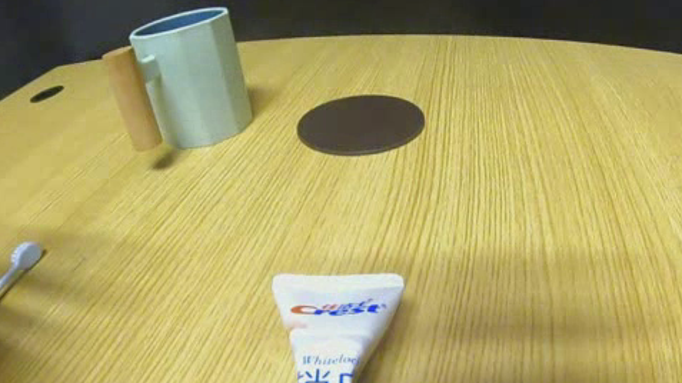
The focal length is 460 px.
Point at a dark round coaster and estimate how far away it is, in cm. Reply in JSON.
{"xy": [361, 125], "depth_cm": 31.6}
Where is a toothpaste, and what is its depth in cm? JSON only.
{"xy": [333, 362], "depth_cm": 14.4}
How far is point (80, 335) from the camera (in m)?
0.19
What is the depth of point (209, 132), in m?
0.32
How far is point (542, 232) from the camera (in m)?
0.20
